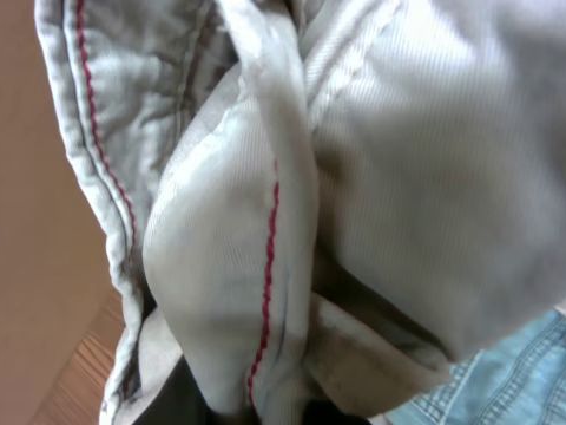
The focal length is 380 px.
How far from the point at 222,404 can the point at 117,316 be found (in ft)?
1.44

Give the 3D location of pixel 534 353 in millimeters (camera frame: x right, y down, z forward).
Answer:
(194, 109, 304)

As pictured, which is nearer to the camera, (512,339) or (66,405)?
(512,339)

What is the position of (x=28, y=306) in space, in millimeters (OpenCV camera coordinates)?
(-261, 96, 376)

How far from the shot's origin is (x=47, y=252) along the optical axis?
37.1 cm

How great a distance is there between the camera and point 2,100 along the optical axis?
297mm

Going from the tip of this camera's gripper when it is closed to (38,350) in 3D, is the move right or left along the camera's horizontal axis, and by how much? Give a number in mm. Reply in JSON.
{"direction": "left", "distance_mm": 265}

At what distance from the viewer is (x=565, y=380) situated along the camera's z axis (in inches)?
11.50

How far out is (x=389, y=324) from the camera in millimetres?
92

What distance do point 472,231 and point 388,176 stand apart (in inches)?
0.86

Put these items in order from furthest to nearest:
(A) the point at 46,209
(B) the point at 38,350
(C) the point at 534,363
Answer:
(B) the point at 38,350, (A) the point at 46,209, (C) the point at 534,363

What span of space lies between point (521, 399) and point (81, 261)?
0.42 metres

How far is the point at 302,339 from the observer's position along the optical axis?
0.233 ft

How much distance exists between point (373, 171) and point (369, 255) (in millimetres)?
19

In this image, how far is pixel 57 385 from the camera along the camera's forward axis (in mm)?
444

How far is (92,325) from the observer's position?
0.46 m

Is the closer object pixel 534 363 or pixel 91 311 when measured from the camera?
pixel 534 363

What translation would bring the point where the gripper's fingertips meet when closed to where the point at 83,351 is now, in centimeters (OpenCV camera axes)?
(-23.7, 13.4, 35.5)

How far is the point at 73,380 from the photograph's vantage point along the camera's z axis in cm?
44.2

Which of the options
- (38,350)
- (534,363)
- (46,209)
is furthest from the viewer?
(38,350)

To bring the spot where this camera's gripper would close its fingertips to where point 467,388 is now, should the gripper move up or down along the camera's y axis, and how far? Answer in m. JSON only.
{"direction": "down", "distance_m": 0.103}

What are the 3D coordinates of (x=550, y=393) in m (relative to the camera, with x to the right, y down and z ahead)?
(0.197, 0.134, 0.291)

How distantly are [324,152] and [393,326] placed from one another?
4.4cm

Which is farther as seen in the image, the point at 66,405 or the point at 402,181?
the point at 66,405

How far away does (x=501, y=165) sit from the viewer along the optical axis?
0.269 ft

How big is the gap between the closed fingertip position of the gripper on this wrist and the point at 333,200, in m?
0.04

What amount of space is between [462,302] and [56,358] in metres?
0.48
